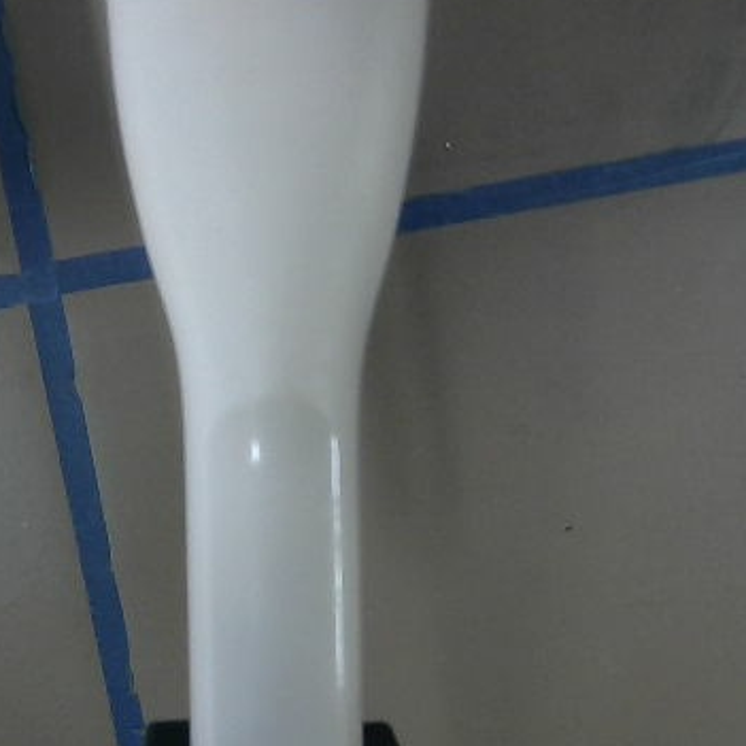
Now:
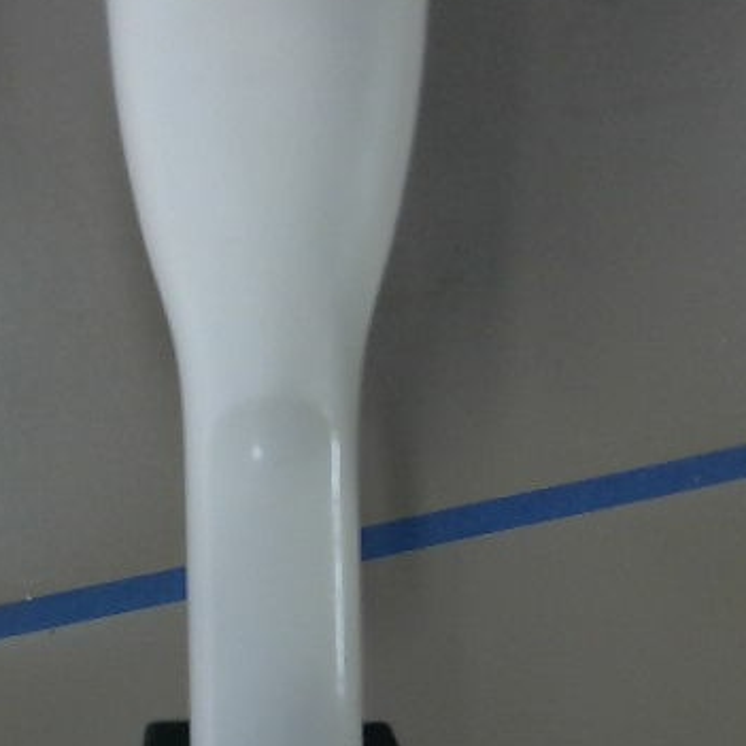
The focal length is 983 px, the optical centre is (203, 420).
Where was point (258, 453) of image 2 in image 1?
moved
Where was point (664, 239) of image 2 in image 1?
[451, 729]
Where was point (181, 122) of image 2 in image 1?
moved
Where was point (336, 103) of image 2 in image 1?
moved
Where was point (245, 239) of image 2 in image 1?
moved
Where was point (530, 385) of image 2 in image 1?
out of view
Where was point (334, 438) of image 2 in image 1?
moved
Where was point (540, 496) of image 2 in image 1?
out of view
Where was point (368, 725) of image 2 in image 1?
on the gripper
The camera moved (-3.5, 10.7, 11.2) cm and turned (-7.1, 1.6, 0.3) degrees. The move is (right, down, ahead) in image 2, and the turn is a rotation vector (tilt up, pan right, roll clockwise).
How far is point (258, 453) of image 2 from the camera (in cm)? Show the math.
In image 1: it moved, so can't triangulate
Depth ≈ 11.0 cm
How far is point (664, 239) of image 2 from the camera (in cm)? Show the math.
In image 1: (451, 729)
Lens distortion: small
Without the rotation = (451, 729) rotated by (7.1, -1.6, -0.3) degrees = (416, 597)
Shift in y = 597 - 239 = 358 px
Pixels from centre = 597 - 420 = 177 px
Depth = (focal length × move down - pixels from centre × move ahead) / shift = (983 × 10.7 - 177 × 11.2) / 358 = (10518.1 - 1982.4) / 358 = 8535.7 / 358 = 23.8 cm
